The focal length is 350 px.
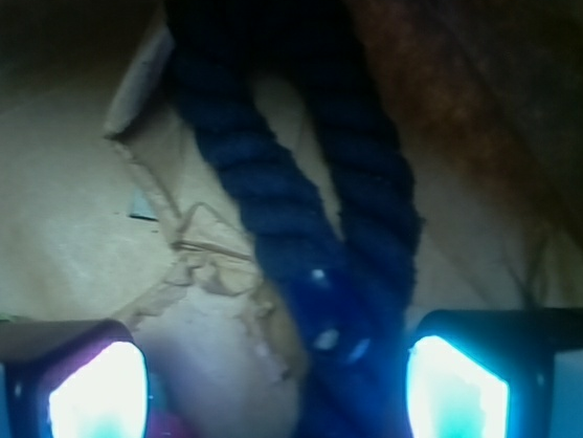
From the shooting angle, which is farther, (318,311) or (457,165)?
(457,165)

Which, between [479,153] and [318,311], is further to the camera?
[479,153]

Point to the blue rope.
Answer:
[294,230]

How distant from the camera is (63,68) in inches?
3.55

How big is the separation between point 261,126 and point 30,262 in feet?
0.213

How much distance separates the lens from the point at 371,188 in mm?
81

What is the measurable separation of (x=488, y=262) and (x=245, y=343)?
0.066 metres

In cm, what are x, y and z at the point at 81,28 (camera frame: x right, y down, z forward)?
(-6.0, -5.5, 9.2)

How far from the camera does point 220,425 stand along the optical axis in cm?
7.4

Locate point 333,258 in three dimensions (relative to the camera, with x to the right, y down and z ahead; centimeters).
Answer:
(0.9, 0.8, 7.2)

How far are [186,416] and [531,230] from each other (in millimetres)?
97

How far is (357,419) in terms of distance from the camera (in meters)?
0.065

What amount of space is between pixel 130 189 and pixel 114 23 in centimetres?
5.1

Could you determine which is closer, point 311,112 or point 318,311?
point 318,311

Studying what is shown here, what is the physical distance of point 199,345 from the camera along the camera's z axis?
0.257 ft

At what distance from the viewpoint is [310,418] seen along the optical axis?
6.7 cm

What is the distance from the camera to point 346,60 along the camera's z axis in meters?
0.085

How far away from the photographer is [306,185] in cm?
7.9
